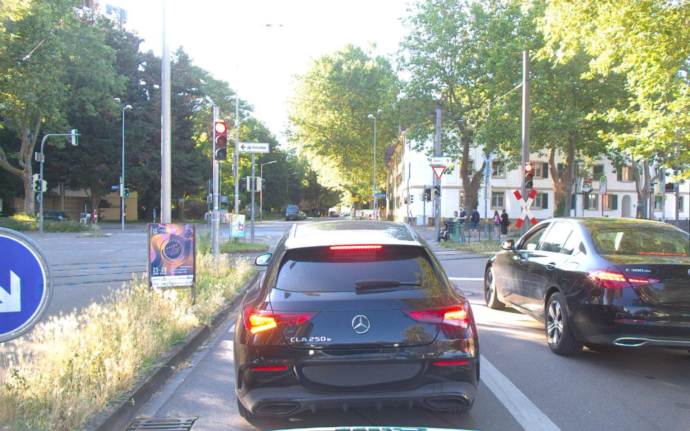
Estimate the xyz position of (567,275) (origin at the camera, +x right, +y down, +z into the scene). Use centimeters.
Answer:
(236, 66, 633)

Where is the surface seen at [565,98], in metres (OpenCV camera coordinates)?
(12.37, -6.24, 33.43)

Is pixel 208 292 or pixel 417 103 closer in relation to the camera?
pixel 208 292

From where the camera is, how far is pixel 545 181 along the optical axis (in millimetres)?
59154

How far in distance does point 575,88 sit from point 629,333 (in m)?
38.8

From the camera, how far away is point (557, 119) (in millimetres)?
33248

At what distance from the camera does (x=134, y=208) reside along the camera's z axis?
72243mm

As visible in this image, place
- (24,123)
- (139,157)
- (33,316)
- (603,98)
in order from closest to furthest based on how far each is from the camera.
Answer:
1. (33,316)
2. (603,98)
3. (24,123)
4. (139,157)

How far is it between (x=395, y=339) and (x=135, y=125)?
55610mm

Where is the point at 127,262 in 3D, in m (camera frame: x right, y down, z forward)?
(-6.92, 1.49, 18.03)

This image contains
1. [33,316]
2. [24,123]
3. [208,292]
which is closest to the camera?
[33,316]

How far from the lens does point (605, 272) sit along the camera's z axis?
5.55 metres

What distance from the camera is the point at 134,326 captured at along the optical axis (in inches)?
221

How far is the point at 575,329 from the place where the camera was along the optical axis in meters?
6.00

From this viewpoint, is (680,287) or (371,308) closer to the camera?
(371,308)

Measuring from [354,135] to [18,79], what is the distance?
34.3m

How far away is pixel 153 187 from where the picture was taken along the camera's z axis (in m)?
64.2

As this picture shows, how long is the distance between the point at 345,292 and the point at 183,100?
58.6 metres

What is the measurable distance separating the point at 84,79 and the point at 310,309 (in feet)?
148

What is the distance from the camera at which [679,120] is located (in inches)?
605

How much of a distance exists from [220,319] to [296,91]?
58.8m

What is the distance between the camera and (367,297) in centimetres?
359

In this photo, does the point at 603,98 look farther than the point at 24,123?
No
